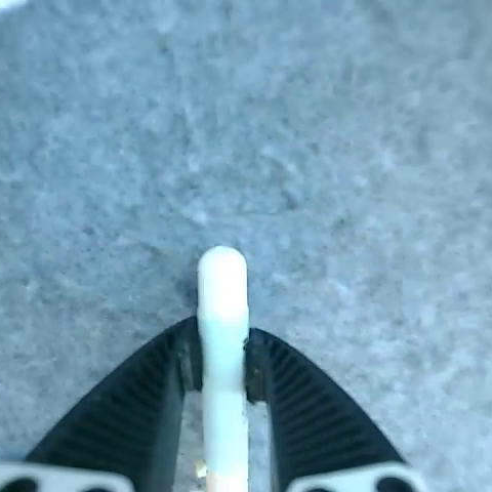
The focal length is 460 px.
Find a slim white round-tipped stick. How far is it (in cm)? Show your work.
Location: (220, 293)
Edges: (203, 369), (244, 369)
Size in the image = 244 - 203 = 41 px
Physical size ≈ 1.1 cm
Depth = focal length × physical size / size in the image = 460 × 1.1 / 41 = 12.3 cm
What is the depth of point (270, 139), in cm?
12.1
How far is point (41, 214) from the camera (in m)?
0.13
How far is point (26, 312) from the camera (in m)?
0.14
